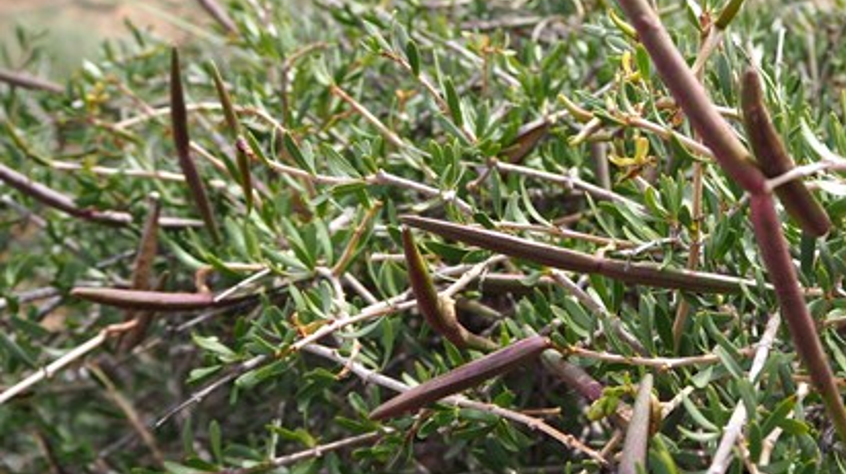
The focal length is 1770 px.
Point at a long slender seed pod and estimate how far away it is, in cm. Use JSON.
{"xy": [578, 257], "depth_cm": 46.3}
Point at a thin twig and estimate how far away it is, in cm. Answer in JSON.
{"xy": [729, 440], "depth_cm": 41.3}
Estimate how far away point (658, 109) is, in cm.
53.0
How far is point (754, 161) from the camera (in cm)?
40.3
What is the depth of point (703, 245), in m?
0.498
